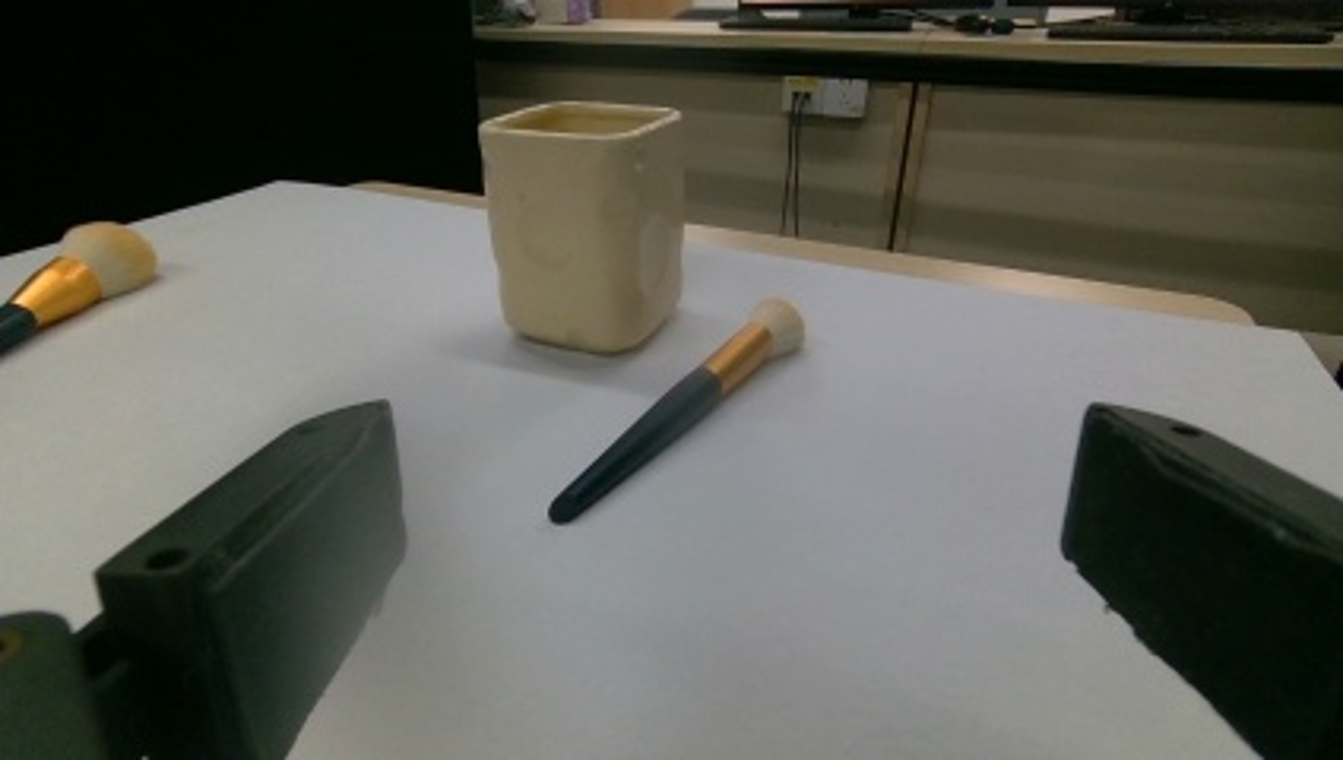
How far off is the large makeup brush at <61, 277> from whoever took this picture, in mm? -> Roughly 387 millimetres from the viewpoint.
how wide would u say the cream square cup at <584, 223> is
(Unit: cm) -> 9.6 centimetres or so.
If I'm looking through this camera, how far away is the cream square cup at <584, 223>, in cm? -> The camera is 31.0 centimetres from the cream square cup at <584, 223>.
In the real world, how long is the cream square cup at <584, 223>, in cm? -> I'd say 13.4 centimetres.
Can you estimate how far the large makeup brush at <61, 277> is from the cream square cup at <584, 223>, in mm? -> About 316 millimetres.
